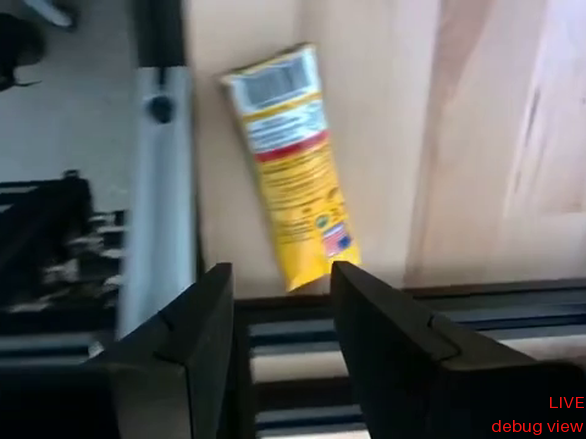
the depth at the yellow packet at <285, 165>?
6.3 inches
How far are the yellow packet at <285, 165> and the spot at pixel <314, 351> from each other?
3.8 inches
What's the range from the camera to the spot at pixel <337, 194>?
6.8 inches
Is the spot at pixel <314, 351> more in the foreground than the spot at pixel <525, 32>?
no
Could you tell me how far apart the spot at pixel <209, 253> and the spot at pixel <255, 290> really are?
1.2 inches
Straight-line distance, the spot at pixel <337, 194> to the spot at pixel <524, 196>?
3.7 inches
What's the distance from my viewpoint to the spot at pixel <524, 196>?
7.8 inches
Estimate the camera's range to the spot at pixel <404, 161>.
7.1 inches
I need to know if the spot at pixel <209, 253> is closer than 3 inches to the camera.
no
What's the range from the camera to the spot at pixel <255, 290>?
7.6 inches
